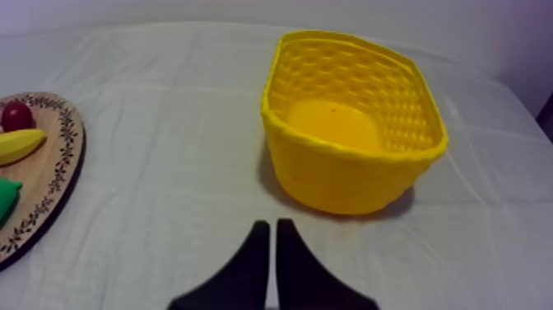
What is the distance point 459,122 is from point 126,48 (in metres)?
0.59

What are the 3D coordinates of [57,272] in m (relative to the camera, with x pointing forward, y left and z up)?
(0.220, 0.207, -0.105)

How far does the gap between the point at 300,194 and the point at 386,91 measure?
205mm

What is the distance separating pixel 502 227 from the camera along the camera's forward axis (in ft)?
1.11

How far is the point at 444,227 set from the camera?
329 millimetres

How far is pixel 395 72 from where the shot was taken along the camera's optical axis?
396 millimetres

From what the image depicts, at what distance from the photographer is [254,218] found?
11.92 inches

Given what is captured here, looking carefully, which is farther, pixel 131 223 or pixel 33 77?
pixel 33 77

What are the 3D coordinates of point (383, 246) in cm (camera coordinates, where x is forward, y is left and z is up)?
(30.1, -9.8, -9.0)

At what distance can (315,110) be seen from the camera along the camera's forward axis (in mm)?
433

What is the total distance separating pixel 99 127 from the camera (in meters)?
0.35

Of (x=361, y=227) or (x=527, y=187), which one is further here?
(x=527, y=187)

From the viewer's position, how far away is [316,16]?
0.59 m

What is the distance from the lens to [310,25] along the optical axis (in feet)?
1.97

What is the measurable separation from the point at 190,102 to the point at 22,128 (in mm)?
233

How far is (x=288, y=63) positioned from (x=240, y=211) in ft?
0.64

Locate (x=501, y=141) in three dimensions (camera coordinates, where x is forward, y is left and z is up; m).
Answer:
(0.474, -0.382, 0.027)

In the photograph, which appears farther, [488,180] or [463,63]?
[463,63]

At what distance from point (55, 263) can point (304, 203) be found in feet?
0.83

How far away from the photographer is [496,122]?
51.3 centimetres

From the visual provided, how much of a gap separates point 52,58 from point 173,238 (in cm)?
44.1

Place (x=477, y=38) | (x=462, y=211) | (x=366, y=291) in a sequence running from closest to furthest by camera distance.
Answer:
(x=366, y=291)
(x=462, y=211)
(x=477, y=38)

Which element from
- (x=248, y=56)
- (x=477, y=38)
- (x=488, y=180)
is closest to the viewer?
(x=488, y=180)
